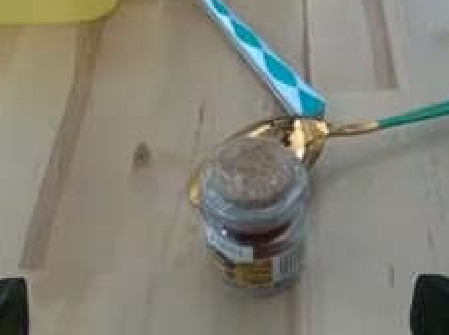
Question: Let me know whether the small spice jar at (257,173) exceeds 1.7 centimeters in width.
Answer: yes

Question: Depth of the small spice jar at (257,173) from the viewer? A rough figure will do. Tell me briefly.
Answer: Along the camera's viewing axis, the small spice jar at (257,173) is 22 centimeters out.

